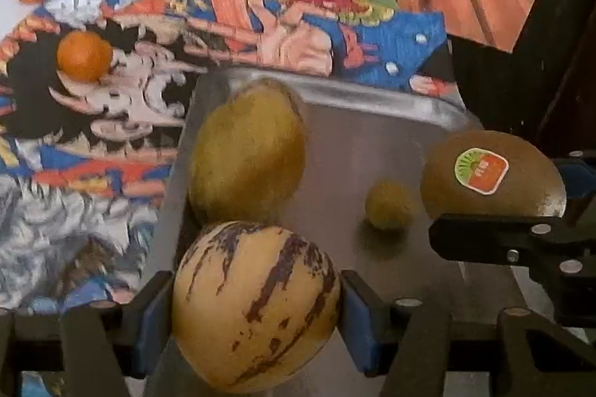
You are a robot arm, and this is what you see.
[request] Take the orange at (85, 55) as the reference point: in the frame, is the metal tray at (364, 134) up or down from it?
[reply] down
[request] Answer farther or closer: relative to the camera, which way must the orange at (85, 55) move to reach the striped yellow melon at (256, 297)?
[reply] closer
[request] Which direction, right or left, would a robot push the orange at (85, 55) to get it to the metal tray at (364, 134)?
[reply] right
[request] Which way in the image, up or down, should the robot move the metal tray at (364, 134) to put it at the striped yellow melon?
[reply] down
